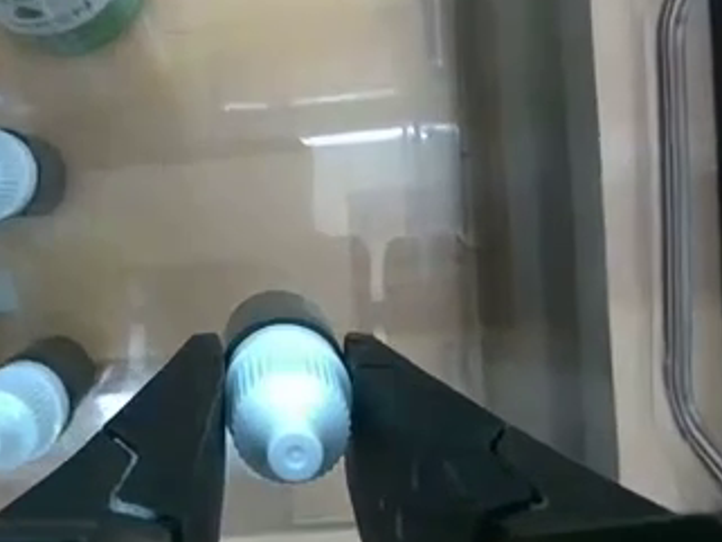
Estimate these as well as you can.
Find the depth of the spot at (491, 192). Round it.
Roughly 17 cm.
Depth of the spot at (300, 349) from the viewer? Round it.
Roughly 10 cm.
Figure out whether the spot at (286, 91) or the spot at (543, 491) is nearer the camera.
The spot at (543, 491).
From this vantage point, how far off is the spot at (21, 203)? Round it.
Roughly 13 cm.
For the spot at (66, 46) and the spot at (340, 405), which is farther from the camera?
The spot at (66, 46).
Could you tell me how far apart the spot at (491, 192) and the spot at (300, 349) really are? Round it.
Roughly 9 cm.
